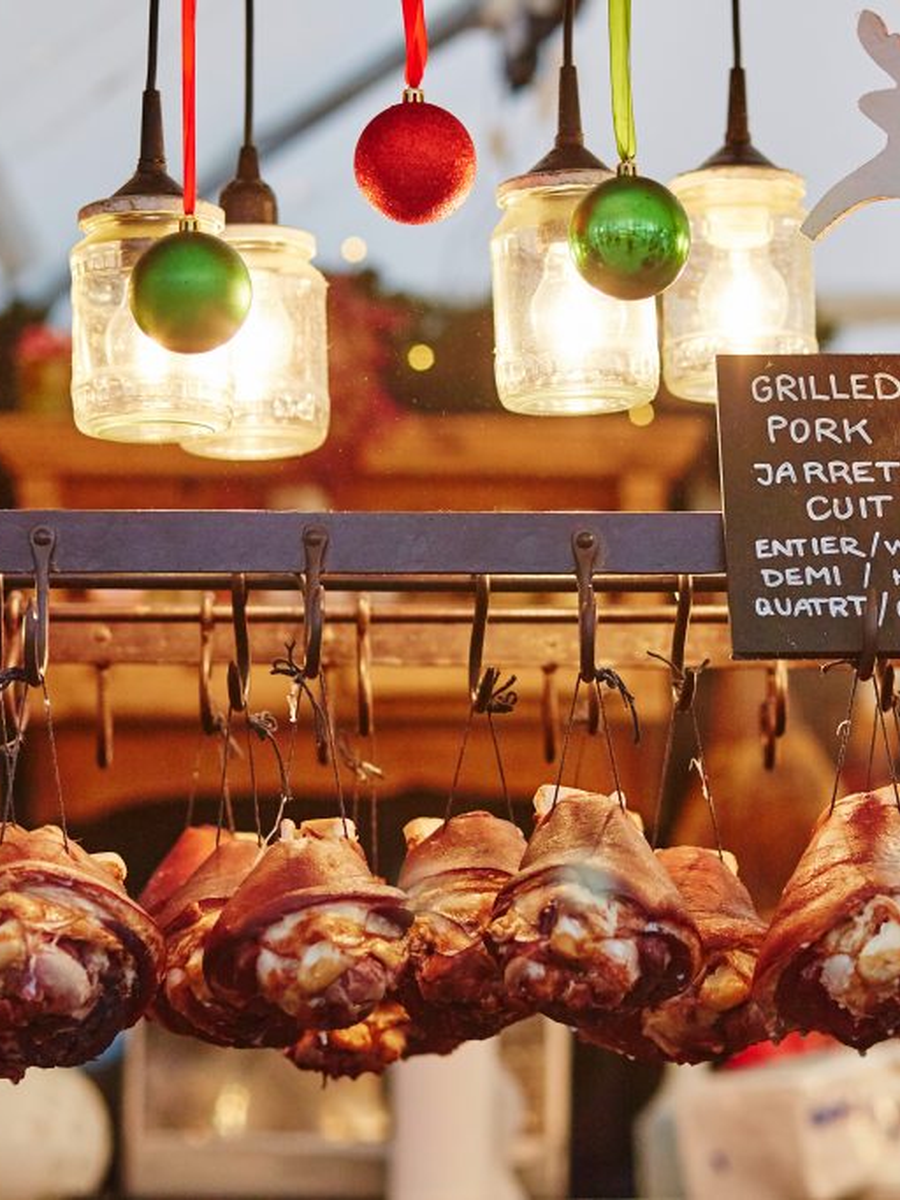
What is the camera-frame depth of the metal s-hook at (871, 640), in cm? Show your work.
Edge pixels: (870, 587), (870, 680)
Actual size across the line of sight ~ 9.4 cm
Size in pixels = 680 - 587 = 93 px
Focal length ~ 2250 px
Depth = focal length * actual size / size in pixels = 2250 * 9.4 / 93 = 227.4 cm
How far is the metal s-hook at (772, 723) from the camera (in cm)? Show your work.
Edge pixels: (778, 662), (769, 771)
Actual size across the line of sight ~ 13.6 cm
Size in pixels = sqrt((778 - 769)**2 + (771 - 662)**2) = 109 px
Depth = focal length * actual size / size in pixels = 2250 * 13.6 / 109 = 280.7 cm
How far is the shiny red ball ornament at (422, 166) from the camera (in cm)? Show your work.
Edge pixels: (413, 91), (413, 226)
Actual size across the line of sight ~ 15.0 cm
Size in pixels = 226 - 91 = 135 px
Depth = focal length * actual size / size in pixels = 2250 * 15.0 / 135 = 250.0 cm
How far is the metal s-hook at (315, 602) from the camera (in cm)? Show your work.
Edge pixels: (315, 524), (315, 678)
Actual size across the line of sight ~ 15.5 cm
Size in pixels = 678 - 524 = 154 px
Depth = focal length * actual size / size in pixels = 2250 * 15.5 / 154 = 226.5 cm
